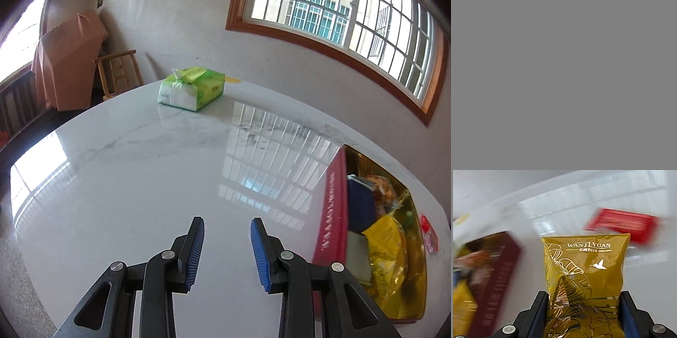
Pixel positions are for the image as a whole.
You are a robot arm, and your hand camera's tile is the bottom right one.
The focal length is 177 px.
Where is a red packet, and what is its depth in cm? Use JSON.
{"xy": [624, 224], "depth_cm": 25.7}
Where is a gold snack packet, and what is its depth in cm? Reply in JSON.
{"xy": [584, 279], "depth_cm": 10.6}
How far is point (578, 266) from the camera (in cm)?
11.0
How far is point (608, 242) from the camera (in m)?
0.12
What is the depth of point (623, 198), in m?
0.33
